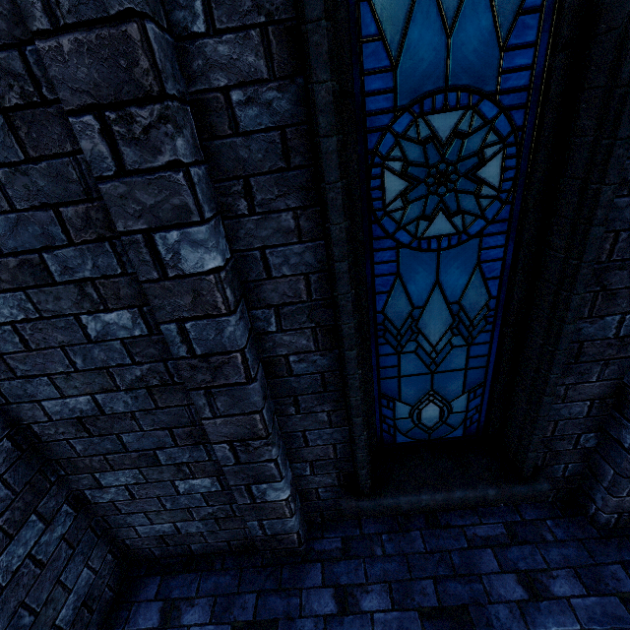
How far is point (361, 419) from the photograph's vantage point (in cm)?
230

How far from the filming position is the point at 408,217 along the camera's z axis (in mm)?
1953

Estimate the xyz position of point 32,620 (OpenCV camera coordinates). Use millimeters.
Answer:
(-1885, 2043, 2105)

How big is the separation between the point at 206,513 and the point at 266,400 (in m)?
1.38

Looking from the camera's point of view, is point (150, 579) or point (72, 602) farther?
point (150, 579)

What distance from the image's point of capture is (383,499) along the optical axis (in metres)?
2.71

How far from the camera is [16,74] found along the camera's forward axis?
1.24m

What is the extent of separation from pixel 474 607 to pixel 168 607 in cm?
253

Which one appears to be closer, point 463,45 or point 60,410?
point 463,45

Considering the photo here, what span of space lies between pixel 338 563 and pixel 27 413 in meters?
2.75

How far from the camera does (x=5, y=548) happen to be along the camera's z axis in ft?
6.56

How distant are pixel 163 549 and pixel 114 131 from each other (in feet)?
11.4

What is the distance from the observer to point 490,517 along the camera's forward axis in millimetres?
2980

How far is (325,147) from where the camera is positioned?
4.75 ft

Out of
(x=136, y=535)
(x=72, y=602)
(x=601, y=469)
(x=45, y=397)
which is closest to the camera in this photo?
(x=45, y=397)

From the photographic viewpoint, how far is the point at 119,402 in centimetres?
207

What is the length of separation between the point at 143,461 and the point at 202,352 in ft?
3.99

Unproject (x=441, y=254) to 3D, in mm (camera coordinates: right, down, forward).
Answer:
(832, -398, 2072)

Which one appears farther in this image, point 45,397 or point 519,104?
point 45,397

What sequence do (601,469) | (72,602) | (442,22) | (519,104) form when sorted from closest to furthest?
1. (442,22)
2. (519,104)
3. (72,602)
4. (601,469)

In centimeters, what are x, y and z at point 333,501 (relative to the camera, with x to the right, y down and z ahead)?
(17, 176, 298)

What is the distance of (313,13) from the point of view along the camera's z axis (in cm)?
123

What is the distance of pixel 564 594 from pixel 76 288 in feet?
13.2
